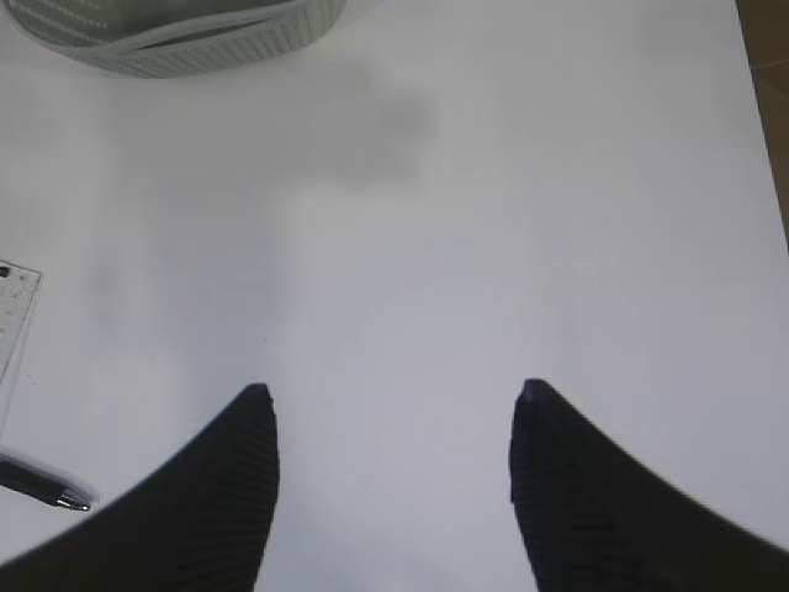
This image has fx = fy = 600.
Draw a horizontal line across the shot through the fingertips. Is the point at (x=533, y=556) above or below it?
In the shot, the point at (x=533, y=556) is below the fingertips.
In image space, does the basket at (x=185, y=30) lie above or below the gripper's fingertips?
In the image, the basket at (x=185, y=30) is above the gripper's fingertips.
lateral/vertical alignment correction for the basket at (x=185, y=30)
Slide 75 mm left and 61 mm up.
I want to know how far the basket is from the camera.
Estimated at 233 mm.
